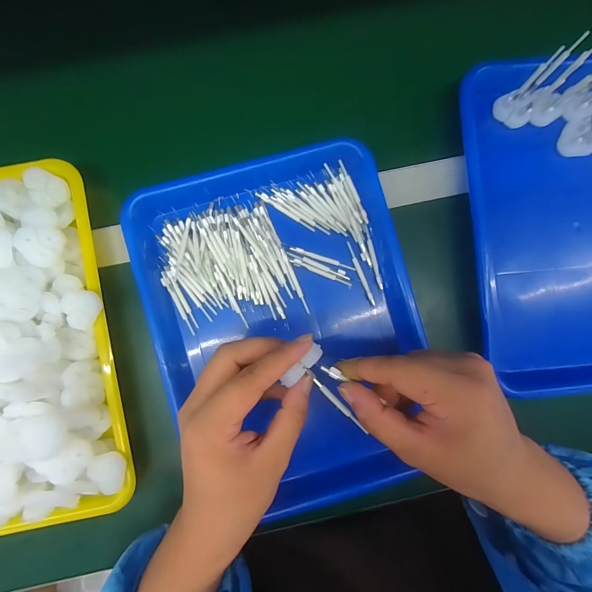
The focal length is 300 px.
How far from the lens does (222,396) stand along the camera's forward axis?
7.70 inches

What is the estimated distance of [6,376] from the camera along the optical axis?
0.854 ft

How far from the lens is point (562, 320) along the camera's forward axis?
327 millimetres

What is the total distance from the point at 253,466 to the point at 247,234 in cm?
20.2

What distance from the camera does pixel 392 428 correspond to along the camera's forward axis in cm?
19.8

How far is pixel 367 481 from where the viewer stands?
287mm

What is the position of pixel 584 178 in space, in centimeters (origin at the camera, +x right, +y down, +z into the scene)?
(30.9, -12.6, 32.5)

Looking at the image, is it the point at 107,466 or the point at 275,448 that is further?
the point at 107,466

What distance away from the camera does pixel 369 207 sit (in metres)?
0.303

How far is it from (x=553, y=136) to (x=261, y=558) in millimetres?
511

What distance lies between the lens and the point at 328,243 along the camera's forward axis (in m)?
0.315

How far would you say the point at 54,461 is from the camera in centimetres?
26.1

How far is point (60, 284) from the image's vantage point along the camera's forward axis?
0.941 feet

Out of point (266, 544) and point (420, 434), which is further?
point (266, 544)

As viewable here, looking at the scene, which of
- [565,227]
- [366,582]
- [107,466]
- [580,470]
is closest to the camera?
[580,470]

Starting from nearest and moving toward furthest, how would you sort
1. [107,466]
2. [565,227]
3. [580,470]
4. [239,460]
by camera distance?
1. [239,460]
2. [580,470]
3. [107,466]
4. [565,227]

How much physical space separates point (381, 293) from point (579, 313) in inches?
8.54

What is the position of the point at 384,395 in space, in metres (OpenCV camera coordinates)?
(0.065, 0.073, 0.222)

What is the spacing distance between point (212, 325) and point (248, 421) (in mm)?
115

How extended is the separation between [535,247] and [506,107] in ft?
0.482

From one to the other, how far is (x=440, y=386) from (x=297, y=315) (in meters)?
0.159

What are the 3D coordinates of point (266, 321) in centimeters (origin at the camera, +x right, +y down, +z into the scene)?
(-3.1, 2.6, 31.1)

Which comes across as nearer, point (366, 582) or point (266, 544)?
point (366, 582)
